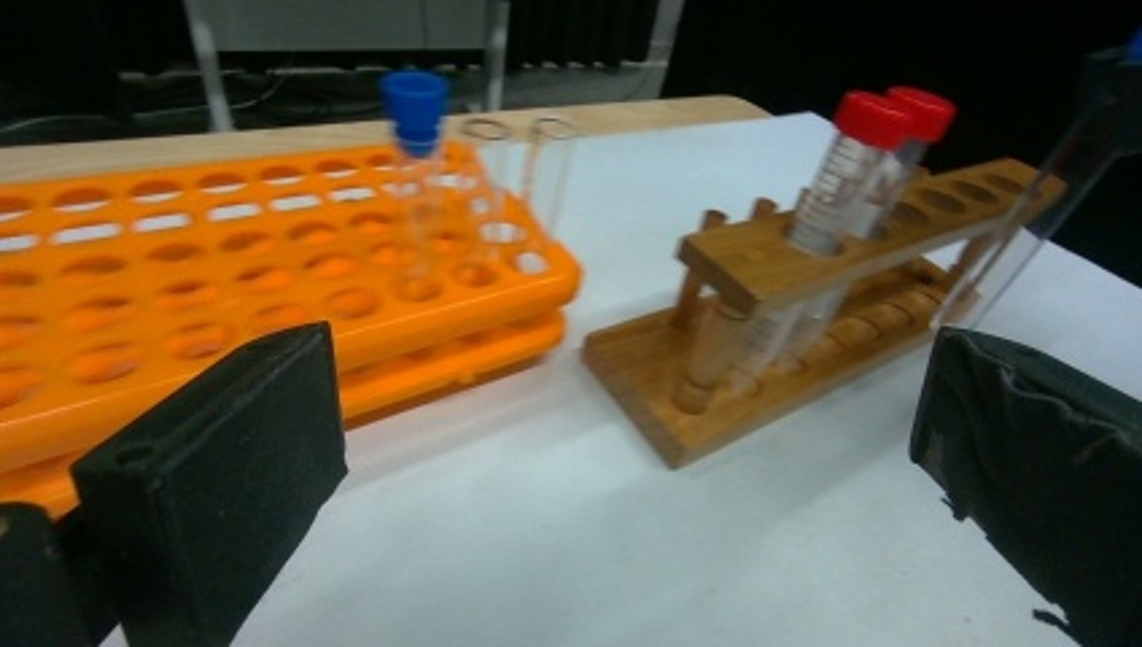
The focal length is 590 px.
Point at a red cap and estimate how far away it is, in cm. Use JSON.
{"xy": [871, 117], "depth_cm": 17.3}
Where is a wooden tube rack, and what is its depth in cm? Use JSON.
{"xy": [758, 276], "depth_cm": 17.8}
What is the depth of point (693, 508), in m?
0.213
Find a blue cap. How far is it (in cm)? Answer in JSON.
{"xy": [413, 90], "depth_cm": 16.1}
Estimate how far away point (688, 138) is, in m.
0.475
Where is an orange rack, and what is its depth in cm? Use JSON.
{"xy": [168, 262], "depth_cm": 20.2}
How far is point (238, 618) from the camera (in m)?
0.063
